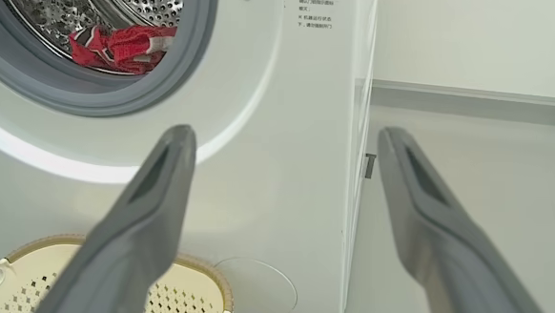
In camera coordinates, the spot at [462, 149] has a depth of 1.015 m.
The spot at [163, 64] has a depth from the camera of 0.445 m.
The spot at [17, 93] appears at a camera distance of 0.507 m.
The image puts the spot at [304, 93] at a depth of 0.417 m.
